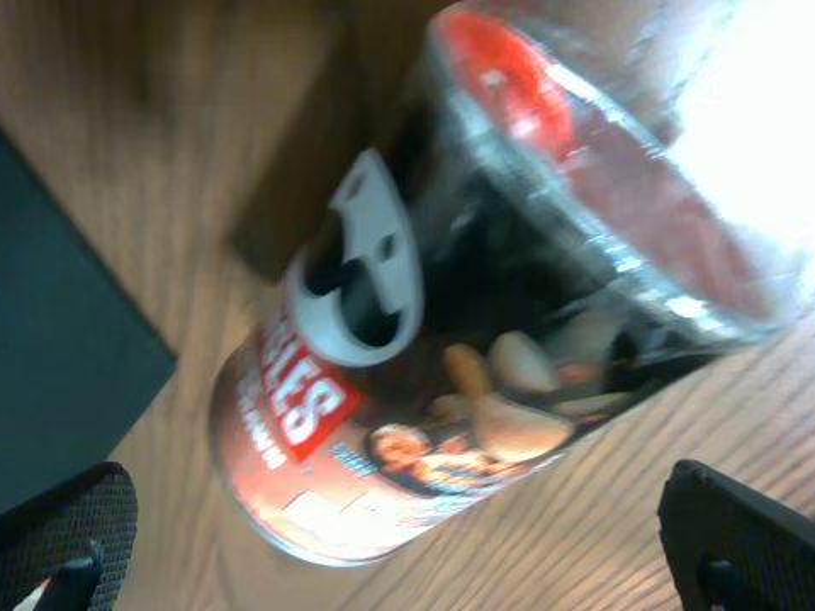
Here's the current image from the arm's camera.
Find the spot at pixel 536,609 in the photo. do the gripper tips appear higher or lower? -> higher
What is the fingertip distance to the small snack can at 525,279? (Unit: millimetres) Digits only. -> 48
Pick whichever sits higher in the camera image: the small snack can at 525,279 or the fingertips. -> the small snack can at 525,279
